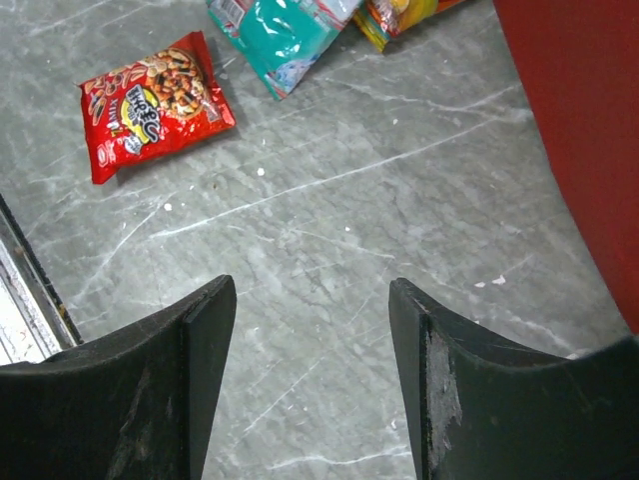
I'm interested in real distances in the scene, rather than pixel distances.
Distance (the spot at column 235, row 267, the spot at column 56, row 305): 0.18 m
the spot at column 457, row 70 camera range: 0.36 m
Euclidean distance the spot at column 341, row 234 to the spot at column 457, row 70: 0.19 m
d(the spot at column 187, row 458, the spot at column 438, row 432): 0.06 m
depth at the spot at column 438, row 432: 0.09 m
